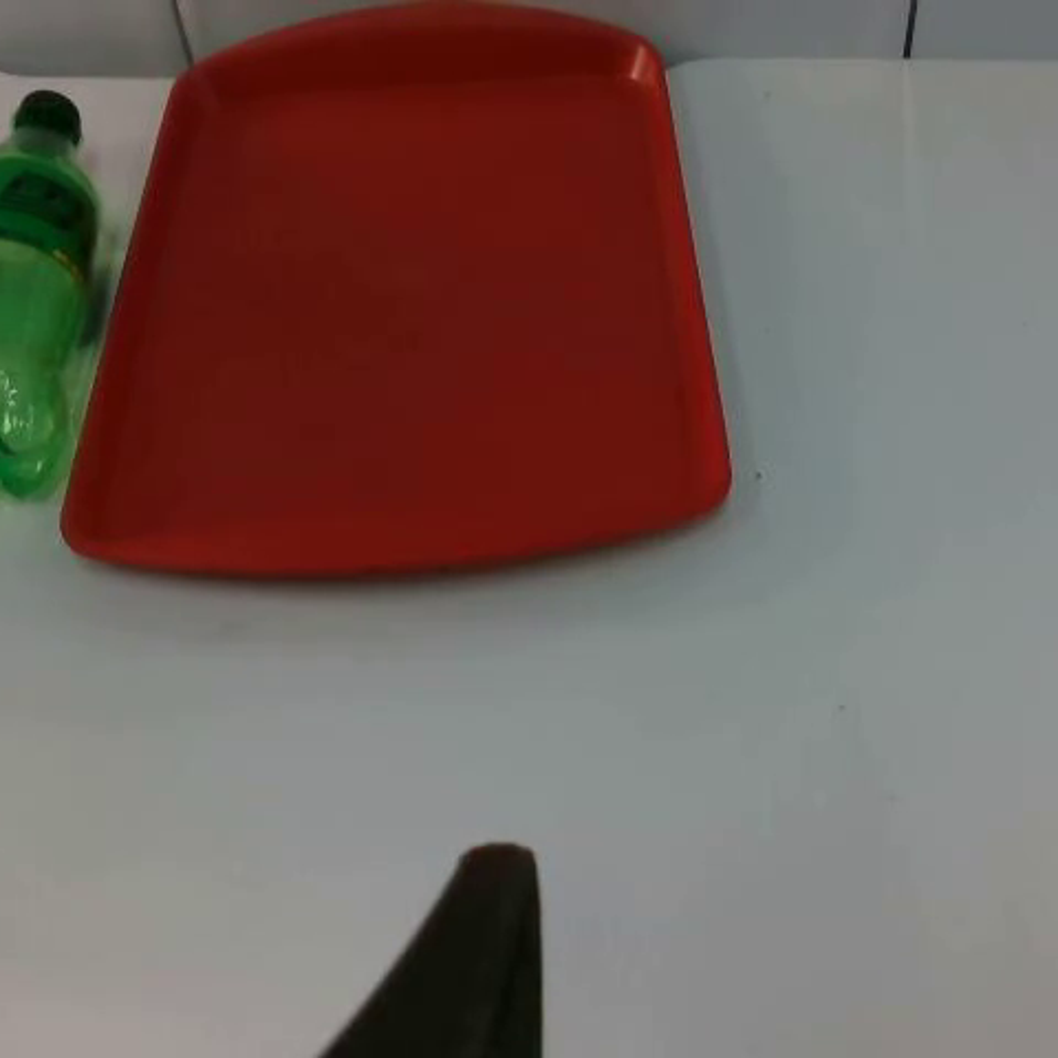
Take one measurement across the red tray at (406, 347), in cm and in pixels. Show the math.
Actual span ≈ 25.5 cm
Edges: (114, 322), (692, 255)
Apparent span = √((692 − 114)² + (322 − 255)²) = 582 px
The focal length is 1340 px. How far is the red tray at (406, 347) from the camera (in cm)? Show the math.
Distance from the camera = focal length × actual span / apparent span = 1340 × 25.5 / 582 = 58.7 cm
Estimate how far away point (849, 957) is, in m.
0.40
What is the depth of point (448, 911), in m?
0.10
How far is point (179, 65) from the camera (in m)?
0.76
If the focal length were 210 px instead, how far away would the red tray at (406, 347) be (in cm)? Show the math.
Distance from the camera = focal length × actual span / apparent span = 210 × 25.5 / 582 = 9.2 cm
